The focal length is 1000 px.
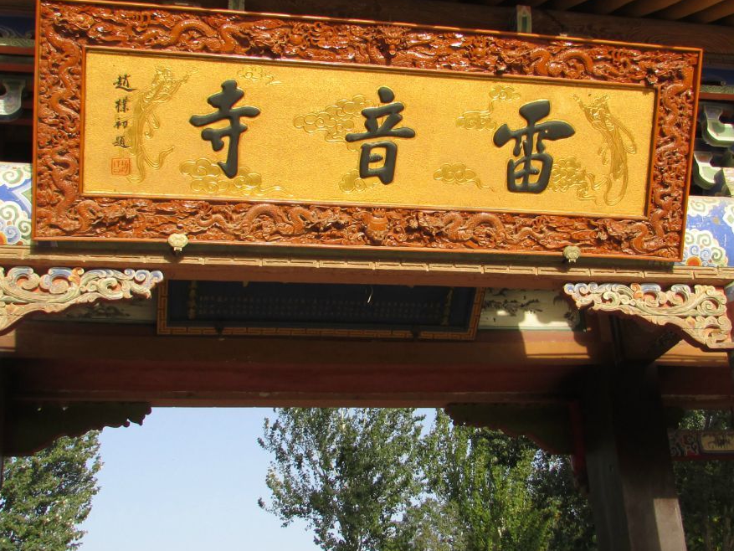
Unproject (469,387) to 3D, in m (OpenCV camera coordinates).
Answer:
(0.76, 0.83, 7.41)

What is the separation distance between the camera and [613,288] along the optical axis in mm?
5151

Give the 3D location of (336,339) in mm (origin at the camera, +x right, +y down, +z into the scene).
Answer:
(-206, 437, 6853)

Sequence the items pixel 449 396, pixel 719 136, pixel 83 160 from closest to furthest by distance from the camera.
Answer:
1. pixel 83 160
2. pixel 719 136
3. pixel 449 396

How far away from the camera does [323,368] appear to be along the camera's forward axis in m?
6.88

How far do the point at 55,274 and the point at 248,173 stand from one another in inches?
40.4

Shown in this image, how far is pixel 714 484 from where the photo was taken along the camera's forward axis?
1654 centimetres

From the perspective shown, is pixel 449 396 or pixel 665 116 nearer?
pixel 665 116

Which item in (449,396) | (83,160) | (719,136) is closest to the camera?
(83,160)

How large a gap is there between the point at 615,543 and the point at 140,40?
4552 mm

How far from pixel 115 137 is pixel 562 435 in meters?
4.32

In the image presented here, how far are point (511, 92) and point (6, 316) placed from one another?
8.91ft

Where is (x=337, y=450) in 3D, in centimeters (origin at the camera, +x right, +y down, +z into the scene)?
(-73, 435, 2492)

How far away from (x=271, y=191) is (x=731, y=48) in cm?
289

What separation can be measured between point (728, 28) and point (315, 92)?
255 cm

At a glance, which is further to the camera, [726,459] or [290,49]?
[726,459]

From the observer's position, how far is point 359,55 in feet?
16.3

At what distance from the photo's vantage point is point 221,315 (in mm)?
6627

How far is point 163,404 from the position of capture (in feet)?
23.7

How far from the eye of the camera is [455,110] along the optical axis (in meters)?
5.12

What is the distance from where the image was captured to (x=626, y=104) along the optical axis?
17.4 ft

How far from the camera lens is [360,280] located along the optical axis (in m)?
5.09

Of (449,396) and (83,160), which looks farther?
(449,396)
